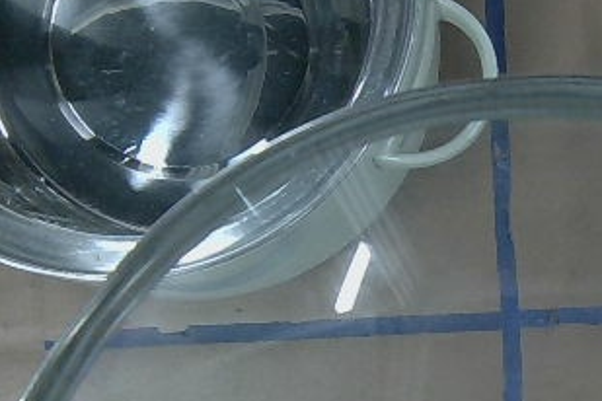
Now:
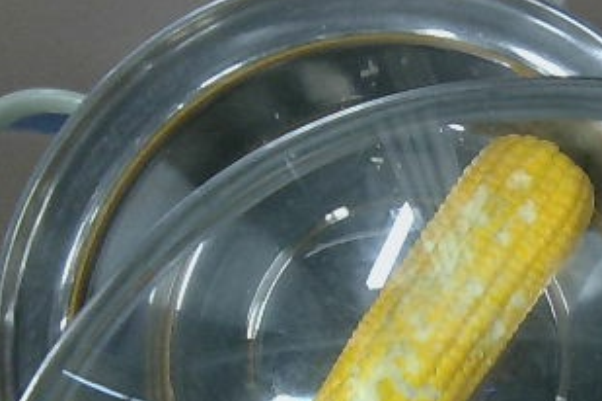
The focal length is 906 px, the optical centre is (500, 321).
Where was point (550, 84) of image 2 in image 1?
out of view
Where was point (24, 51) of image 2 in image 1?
out of view
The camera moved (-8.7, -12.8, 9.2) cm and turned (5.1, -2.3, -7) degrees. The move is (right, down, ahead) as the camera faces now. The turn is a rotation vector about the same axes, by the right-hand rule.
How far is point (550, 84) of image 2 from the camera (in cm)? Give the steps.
In image 1: out of view, so can't triangulate
Depth ~ 20.9 cm
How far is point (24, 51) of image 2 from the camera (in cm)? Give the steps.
In image 1: out of view, so can't triangulate
Depth ~ 42.3 cm
